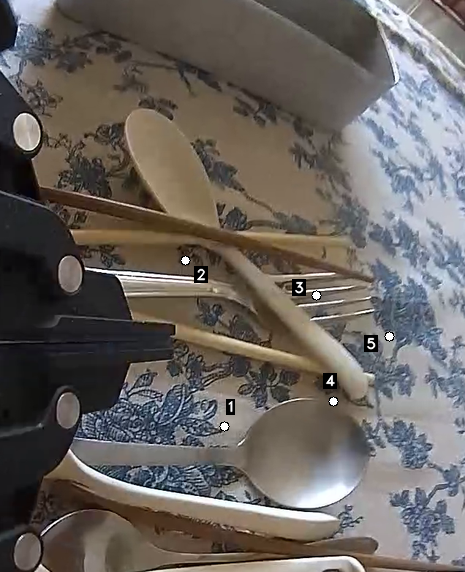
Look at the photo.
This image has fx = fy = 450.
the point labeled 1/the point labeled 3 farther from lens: The point labeled 3
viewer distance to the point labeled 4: 19.1 centimetres
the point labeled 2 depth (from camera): 18.3 centimetres
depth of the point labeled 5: 22.8 centimetres
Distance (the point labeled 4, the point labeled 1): 5.7 centimetres
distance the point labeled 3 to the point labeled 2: 6.7 centimetres
